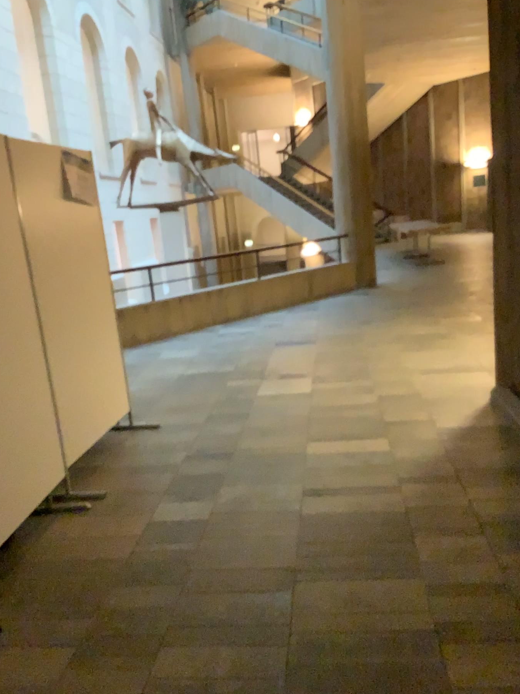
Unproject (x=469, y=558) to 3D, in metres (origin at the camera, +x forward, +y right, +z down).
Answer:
(2.51, 0.84, 0.85)

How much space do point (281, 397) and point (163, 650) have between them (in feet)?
9.42

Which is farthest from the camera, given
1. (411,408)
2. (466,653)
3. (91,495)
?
(411,408)

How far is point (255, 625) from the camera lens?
2242mm

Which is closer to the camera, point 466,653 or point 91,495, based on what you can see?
point 466,653

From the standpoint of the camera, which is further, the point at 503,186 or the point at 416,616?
the point at 503,186

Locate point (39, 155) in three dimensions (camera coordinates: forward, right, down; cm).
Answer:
(339, -120, -105)

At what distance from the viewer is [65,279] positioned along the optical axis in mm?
3653

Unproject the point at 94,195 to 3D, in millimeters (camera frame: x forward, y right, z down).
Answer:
(4274, -1142, -1045)

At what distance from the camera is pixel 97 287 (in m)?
4.14

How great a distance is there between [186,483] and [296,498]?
0.67 metres

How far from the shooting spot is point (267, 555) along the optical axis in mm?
2688

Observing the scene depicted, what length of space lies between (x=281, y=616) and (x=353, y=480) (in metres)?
1.15

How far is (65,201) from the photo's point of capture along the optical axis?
372 cm

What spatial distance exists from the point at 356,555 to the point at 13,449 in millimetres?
1622

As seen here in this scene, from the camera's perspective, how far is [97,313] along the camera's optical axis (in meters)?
4.11

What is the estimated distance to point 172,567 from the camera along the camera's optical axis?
2666 millimetres

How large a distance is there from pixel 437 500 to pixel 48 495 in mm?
2036

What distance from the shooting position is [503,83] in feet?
12.8

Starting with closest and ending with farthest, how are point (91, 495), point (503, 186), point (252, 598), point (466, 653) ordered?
point (466, 653) < point (252, 598) < point (91, 495) < point (503, 186)

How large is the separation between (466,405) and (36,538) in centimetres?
281

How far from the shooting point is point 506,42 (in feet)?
12.6

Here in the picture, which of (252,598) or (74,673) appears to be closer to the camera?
(74,673)
